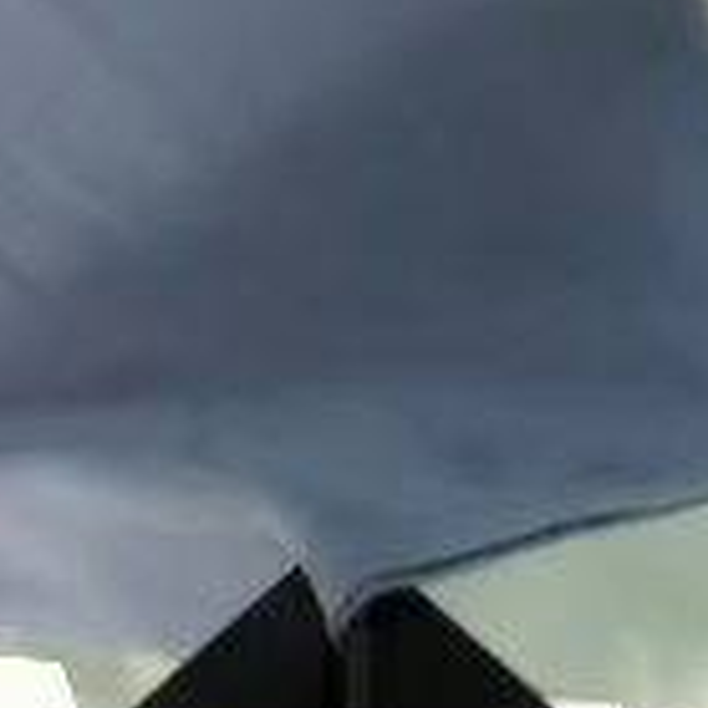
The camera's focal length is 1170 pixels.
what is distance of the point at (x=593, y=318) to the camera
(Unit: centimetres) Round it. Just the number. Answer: 26
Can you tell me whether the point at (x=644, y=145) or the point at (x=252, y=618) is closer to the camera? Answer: point at (x=252, y=618)
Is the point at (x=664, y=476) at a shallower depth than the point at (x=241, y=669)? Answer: No
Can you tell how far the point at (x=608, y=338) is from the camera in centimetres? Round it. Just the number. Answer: 26
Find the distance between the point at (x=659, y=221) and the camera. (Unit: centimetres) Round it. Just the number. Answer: 25
